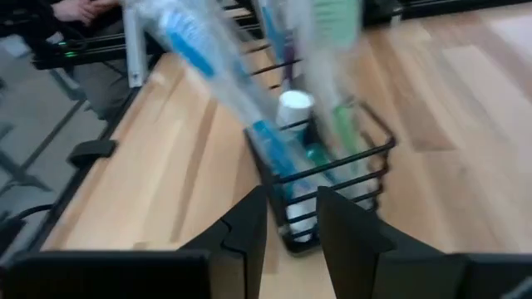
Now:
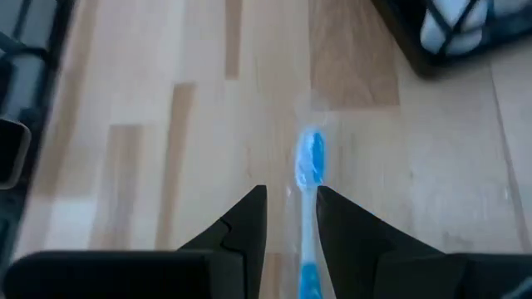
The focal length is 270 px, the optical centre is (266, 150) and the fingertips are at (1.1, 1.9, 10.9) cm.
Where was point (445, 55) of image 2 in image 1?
[295, 241]
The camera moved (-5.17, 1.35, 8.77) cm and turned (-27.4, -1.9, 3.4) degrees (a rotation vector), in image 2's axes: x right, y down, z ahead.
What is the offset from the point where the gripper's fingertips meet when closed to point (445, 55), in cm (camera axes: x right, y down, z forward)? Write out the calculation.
Match in image 1: (295, 241)
Lens distortion: small
Corrected for the turn = (295, 241) rotated by (27.4, 1.9, -3.4) degrees = (304, 106)
Parallax in x = 304 - 445 = -141 px
Pixels from centre = 304 - 266 = 38 px
Depth = (focal length · move right - pixels from centre · move ahead) / parallax = (270 · (-5.17) - 38 · 8.77) / (-141) = (-1395.9 - 333.26) / (-141) = -1729.16 / (-141) = 12.3 cm
Right of the camera ≈ 8.3 cm
Down from the camera ≈ -4.4 cm
From the fingertips = (right, down, depth) - fingertips = (8.3, -4.4, 12.3) - (1.1, 1.9, 10.9) = (7.2, -6.3, 1.4) cm
Would the fingertips close on that exact spot? no
